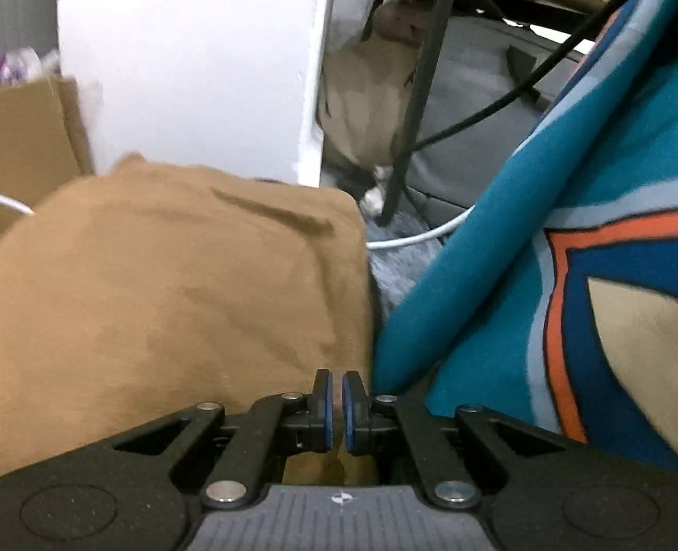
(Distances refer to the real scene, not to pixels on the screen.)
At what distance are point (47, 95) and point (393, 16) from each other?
1.638ft

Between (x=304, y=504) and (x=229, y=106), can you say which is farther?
(x=229, y=106)

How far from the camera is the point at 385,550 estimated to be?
4.4 cm

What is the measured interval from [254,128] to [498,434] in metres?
0.298

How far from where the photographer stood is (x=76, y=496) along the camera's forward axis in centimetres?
4.6

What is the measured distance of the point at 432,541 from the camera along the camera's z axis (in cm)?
4.5

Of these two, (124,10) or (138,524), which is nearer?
(138,524)

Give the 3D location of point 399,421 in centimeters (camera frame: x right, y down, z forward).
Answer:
(1.4, 3.3, 8.3)

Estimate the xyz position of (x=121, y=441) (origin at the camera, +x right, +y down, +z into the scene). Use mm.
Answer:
(-47, 35, 69)

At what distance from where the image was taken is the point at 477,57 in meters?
0.418

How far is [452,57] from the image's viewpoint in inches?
16.71

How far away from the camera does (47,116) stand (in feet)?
0.827

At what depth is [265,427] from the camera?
80mm

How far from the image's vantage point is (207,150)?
1.026 ft

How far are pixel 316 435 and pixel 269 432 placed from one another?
0.016m

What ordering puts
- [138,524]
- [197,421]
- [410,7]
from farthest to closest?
[410,7], [197,421], [138,524]

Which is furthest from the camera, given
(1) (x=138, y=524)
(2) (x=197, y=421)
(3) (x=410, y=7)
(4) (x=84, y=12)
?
(3) (x=410, y=7)

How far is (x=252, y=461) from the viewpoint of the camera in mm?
65

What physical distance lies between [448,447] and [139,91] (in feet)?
1.099

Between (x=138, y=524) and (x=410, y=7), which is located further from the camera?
(x=410, y=7)

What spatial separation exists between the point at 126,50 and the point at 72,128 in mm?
88

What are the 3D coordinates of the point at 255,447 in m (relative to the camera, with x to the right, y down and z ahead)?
(-0.017, 0.034, 0.071)
